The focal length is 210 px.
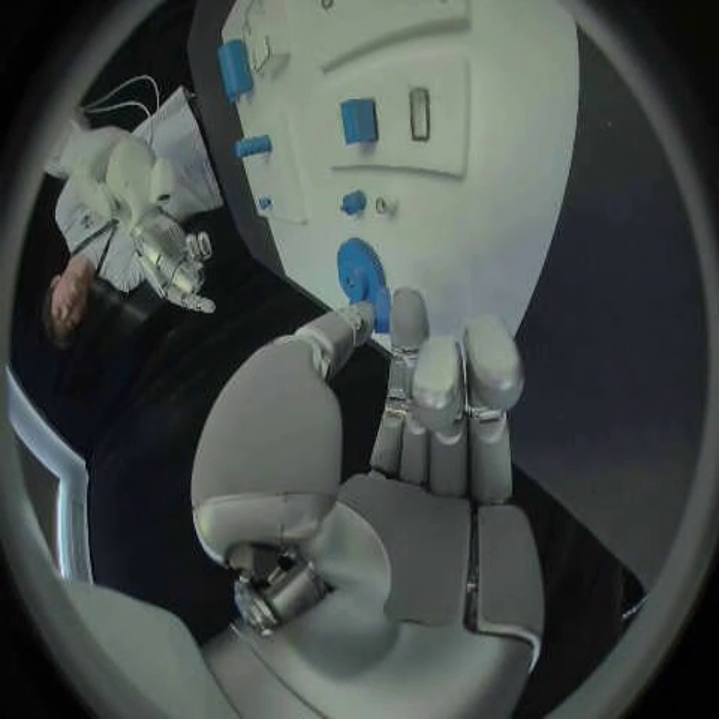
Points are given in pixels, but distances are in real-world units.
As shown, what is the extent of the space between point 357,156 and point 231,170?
396 millimetres

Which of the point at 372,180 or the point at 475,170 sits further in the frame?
the point at 372,180

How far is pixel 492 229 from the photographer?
9.3 cm

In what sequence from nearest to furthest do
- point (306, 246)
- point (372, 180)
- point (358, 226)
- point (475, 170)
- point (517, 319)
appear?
point (475, 170), point (517, 319), point (372, 180), point (358, 226), point (306, 246)

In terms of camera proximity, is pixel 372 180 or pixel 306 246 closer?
pixel 372 180

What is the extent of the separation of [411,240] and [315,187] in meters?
0.11

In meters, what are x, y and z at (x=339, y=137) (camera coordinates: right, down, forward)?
(-0.017, -0.132, 0.117)

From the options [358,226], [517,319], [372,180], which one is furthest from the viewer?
[358,226]

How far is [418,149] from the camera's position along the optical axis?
0.09 meters

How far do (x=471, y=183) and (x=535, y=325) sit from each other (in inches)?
3.11

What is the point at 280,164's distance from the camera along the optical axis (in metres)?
0.17

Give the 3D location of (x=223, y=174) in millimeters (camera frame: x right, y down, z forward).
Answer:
(-336, -360, 350)

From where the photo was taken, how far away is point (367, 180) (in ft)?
0.43

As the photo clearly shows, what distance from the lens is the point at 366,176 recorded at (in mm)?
130

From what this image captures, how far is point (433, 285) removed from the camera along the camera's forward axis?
0.484 ft

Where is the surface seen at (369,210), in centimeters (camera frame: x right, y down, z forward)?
(0.6, -9.7, 15.0)

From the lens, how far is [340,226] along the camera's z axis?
0.609 feet

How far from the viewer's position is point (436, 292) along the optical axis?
0.490ft

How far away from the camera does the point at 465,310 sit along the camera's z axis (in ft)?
0.45

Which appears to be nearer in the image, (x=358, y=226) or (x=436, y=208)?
(x=436, y=208)

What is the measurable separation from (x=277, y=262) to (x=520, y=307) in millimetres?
418

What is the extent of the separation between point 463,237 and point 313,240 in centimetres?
18.5

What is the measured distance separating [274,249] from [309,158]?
243mm
